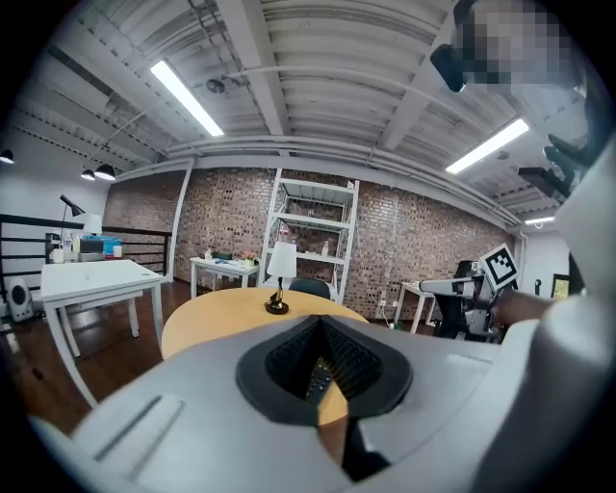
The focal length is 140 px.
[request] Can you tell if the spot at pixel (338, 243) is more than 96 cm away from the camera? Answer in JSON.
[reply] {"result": true}
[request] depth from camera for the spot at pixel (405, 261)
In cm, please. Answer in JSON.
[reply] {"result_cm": 219.1}
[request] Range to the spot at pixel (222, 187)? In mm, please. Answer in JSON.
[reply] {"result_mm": 2306}
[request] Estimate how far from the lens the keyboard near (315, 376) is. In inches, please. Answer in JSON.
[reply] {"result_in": 13.1}
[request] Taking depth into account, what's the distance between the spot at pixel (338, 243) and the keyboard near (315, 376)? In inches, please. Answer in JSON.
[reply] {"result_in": 78.0}
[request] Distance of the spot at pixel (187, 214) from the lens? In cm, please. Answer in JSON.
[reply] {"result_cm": 229.1}
